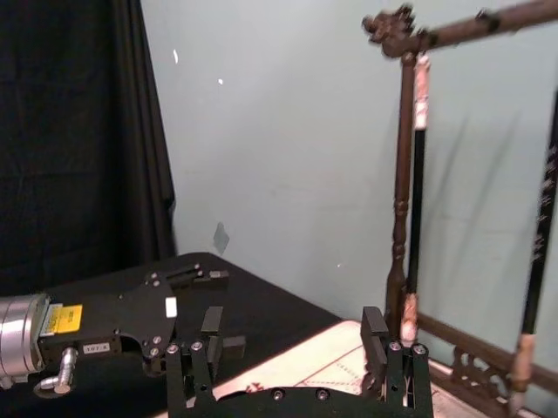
How far is the spot at 452,143 from where the picture was taken in cm? A rough figure will do. Tell me briefly. 36 centimetres, roughly.
How far is the spot at 191,311 from where the picture was taken in cm? A rough figure will do. Tell me briefly. 54 centimetres, roughly.
How far is the spot at 148,349 from where the picture was taken in cm? A rough figure will do. Tell me briefly. 25 centimetres, roughly.
How far is the spot at 48,353 from where the picture was taken in cm? A rough figure will do. Tell me briefly. 25 centimetres, roughly.
How far is the spot at 391,58 from where the picture was taken in cm? A rough figure will do. Tell me briefly. 28 centimetres, roughly.
